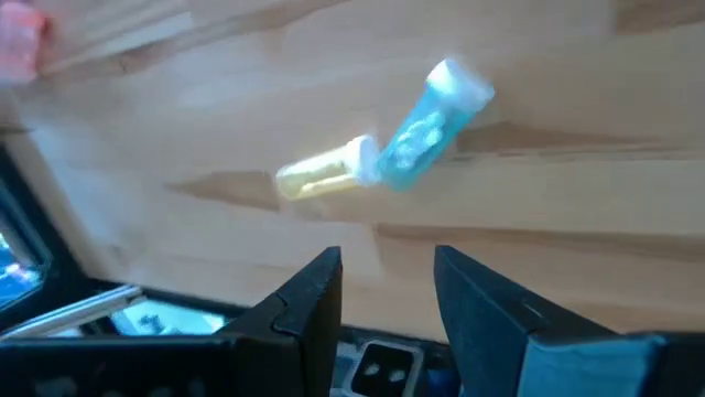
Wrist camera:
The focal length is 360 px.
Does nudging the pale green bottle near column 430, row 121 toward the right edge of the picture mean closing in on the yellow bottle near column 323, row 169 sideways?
no
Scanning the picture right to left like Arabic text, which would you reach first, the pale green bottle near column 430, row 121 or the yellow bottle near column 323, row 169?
the pale green bottle
